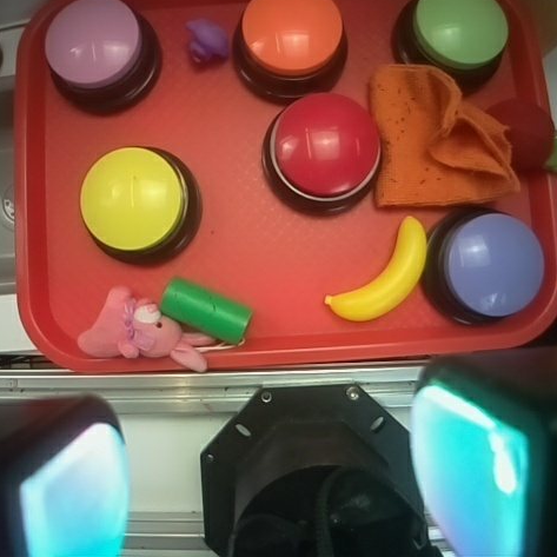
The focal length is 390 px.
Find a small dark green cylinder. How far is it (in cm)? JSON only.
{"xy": [206, 307], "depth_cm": 25.5}
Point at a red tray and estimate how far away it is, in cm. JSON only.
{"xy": [272, 269], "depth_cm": 28.3}
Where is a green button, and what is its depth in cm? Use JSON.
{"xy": [459, 27], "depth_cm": 26.2}
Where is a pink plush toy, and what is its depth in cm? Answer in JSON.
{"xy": [131, 329], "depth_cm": 25.8}
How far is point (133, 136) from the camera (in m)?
0.285
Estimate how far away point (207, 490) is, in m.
0.252
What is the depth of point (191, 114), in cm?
28.6
